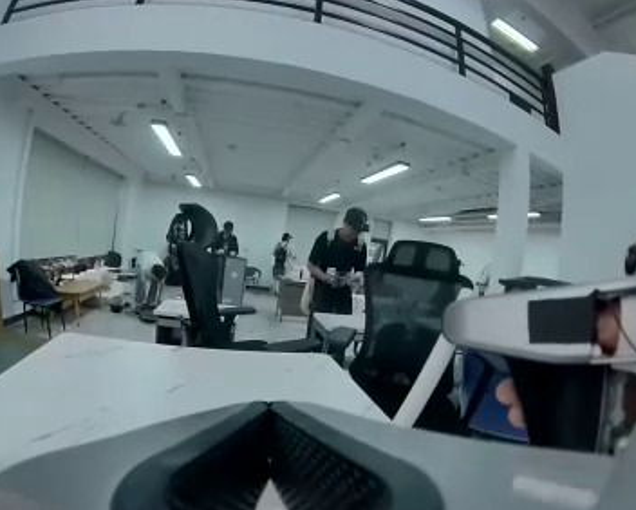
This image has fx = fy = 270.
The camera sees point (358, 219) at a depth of two hundred forty-four centimetres.
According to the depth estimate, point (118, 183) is four hundred forty-three centimetres from the camera.
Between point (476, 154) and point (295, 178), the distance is two hundred eighty centimetres.
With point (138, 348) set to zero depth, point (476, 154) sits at two hundred eighty-three centimetres.
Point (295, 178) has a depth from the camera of four hundred seventy centimetres.
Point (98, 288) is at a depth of three hundred seven centimetres.
